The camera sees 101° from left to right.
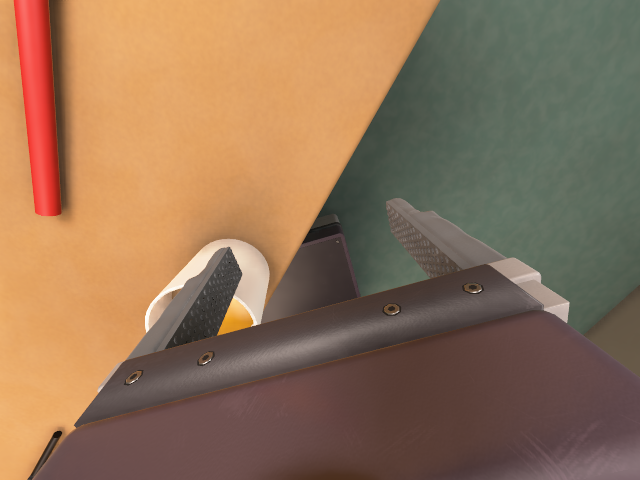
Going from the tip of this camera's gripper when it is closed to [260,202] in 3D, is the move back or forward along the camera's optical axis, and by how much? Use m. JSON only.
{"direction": "forward", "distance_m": 0.082}

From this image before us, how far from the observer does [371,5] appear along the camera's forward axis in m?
0.212

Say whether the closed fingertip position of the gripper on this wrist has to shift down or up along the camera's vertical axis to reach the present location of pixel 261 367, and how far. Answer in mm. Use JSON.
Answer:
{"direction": "down", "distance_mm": 30}

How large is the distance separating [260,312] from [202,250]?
9.1 centimetres

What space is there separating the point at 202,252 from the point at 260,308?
3.20 inches

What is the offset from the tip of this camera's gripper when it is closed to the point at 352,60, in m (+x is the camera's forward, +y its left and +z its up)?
(0.040, -0.034, 0.153)

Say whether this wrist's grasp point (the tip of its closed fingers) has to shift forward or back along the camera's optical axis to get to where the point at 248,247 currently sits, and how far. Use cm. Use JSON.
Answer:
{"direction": "forward", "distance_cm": 8.7}

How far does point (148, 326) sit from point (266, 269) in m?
0.113

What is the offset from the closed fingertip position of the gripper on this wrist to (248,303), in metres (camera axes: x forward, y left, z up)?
(0.019, 0.049, -0.050)

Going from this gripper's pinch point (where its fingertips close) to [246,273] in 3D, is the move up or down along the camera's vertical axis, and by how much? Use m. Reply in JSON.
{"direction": "down", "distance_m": 0.030}

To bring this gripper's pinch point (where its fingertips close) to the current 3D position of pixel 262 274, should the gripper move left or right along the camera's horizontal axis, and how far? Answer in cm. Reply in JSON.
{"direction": "left", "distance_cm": 5.1}

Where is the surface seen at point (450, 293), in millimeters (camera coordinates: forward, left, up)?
(66, -33, -13)

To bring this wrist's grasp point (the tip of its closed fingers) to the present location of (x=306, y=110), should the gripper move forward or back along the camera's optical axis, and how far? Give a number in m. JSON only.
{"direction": "forward", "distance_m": 0.052}

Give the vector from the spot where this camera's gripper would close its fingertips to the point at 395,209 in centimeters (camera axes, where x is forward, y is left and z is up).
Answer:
(-2.6, -5.2, 1.8)

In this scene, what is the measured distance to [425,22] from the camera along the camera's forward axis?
0.220 metres

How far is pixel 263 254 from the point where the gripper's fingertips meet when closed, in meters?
0.119

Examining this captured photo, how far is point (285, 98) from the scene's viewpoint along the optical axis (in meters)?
0.233

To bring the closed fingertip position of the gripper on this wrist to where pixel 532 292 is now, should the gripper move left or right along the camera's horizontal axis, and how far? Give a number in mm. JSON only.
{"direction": "right", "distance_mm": 66}

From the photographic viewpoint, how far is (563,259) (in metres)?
1.174

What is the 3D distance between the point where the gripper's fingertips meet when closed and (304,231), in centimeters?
9.8
